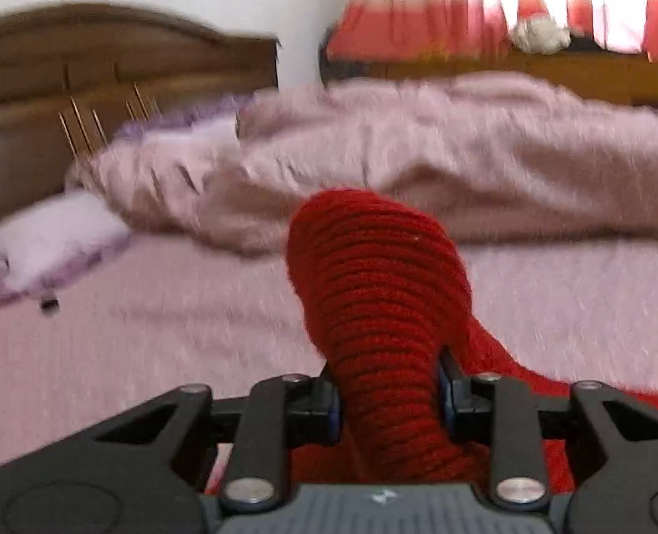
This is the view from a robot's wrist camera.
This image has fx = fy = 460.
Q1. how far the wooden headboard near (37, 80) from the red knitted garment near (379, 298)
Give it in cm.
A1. 145.6 centimetres

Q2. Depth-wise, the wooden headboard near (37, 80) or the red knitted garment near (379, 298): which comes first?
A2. The red knitted garment

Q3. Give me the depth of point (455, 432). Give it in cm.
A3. 9.4 centimetres

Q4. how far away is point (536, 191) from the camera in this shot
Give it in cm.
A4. 56.7 centimetres

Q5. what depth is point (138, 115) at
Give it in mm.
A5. 1392 millimetres

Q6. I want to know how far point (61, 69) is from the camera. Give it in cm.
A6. 117.7 centimetres

